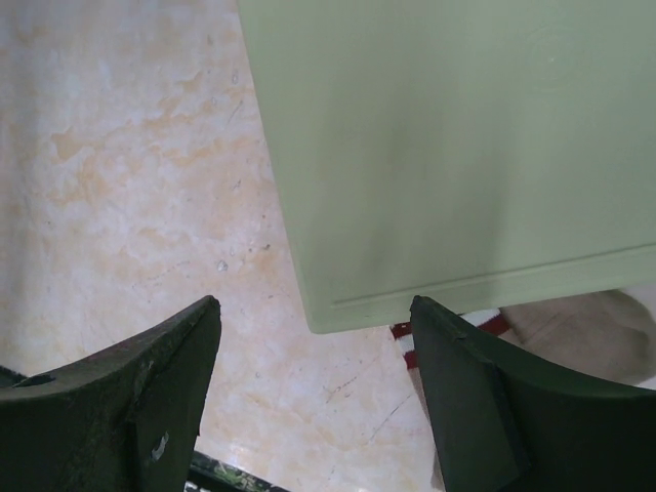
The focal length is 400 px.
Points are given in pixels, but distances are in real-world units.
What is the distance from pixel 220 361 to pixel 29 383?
26.5cm

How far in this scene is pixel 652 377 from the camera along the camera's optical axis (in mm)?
217

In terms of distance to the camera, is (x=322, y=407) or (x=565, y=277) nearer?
(x=565, y=277)

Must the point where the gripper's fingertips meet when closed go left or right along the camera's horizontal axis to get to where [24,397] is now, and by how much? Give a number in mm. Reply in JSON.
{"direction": "left", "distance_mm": 40}

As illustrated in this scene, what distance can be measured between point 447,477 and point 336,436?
0.202 m

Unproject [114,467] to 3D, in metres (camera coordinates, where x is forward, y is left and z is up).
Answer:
(0.072, 0.039, -0.040)

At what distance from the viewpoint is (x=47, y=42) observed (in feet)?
1.208

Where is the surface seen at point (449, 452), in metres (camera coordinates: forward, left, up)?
(0.108, -0.033, -0.055)

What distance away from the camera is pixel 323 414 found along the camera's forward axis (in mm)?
298

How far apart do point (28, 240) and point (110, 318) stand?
0.127 m

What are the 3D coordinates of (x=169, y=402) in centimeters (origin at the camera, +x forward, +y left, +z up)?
(9.8, 3.9, -3.7)

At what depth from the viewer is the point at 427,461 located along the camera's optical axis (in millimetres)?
273

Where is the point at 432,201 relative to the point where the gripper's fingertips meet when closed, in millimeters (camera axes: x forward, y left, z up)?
(30, -50, 41)

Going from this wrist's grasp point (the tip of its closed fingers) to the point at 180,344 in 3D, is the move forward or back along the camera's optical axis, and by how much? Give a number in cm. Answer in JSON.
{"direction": "back", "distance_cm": 4.4}

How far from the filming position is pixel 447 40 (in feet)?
0.567

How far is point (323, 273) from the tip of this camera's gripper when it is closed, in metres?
0.051

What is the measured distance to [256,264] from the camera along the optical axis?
1.011ft

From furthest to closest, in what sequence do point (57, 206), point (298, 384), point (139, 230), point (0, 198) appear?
point (0, 198)
point (57, 206)
point (139, 230)
point (298, 384)

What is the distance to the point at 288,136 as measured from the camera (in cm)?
20.2

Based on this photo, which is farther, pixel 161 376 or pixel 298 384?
pixel 298 384

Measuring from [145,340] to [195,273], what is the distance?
0.240 m

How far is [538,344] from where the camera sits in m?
0.242

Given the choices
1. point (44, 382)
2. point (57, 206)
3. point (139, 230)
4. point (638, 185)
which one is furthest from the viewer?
point (57, 206)

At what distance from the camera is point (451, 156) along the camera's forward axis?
0.175 m

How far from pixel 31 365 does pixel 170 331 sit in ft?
1.369

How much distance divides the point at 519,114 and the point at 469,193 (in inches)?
1.46

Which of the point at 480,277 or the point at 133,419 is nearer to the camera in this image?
the point at 133,419
